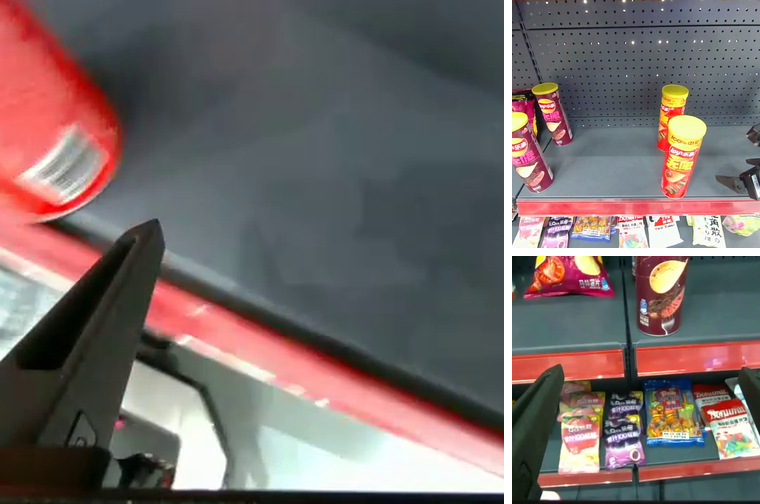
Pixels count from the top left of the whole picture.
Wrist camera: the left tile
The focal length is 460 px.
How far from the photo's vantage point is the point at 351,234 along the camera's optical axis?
0.651ft

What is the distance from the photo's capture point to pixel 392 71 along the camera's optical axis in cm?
21.2

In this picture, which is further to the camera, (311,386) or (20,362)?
(311,386)

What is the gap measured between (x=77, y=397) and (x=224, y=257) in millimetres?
120

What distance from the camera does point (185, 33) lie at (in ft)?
0.713

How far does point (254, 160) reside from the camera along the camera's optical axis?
0.674 ft

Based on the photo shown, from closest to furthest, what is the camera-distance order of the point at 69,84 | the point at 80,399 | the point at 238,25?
the point at 80,399 → the point at 69,84 → the point at 238,25

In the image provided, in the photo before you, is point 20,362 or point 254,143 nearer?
point 20,362

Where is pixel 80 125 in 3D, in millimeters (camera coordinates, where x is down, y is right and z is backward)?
(-47, -63, -177)

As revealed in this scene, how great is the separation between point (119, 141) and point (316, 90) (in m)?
0.091

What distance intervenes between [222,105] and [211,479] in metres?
0.868

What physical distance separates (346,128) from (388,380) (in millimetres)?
114

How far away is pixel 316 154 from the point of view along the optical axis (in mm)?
205

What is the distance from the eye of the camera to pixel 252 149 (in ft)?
0.677

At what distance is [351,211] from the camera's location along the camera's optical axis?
0.200 metres

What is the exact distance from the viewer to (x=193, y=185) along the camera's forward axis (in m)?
0.204

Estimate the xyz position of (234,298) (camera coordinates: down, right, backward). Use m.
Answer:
(0.020, -0.007, -0.196)

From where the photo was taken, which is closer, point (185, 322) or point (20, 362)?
point (20, 362)

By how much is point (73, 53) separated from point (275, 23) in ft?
0.308

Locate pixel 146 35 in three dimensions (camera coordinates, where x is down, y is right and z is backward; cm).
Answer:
(-10.0, -4.8, -21.7)

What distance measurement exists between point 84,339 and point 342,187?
0.142 m

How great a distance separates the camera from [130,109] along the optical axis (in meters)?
0.210

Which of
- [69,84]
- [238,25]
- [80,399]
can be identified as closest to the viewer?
[80,399]
